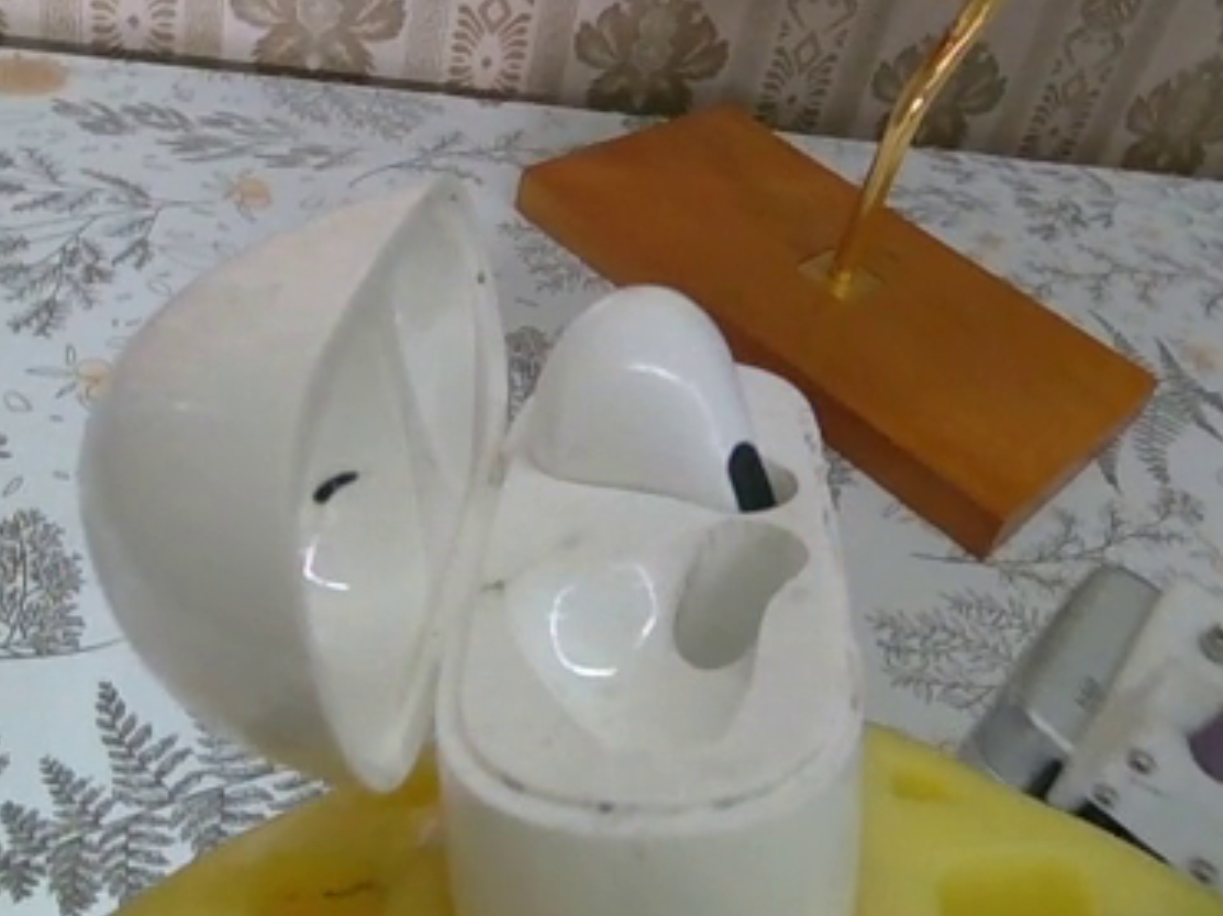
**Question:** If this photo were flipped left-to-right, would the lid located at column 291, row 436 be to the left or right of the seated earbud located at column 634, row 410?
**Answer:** Right

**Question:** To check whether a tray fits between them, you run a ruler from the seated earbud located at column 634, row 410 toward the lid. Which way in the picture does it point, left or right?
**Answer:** Left

